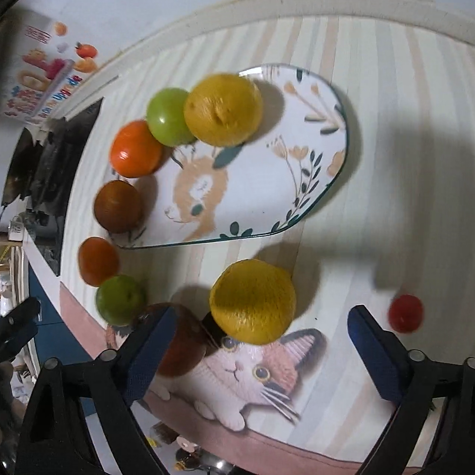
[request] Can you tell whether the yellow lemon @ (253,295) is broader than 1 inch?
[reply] Yes
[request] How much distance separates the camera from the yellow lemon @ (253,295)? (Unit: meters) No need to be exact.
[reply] Roughly 0.13 meters from the viewpoint.
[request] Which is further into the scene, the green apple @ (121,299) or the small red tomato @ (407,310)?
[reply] The green apple is further away.
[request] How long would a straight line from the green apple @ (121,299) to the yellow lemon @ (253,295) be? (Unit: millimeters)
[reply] The distance is about 150 millimeters.
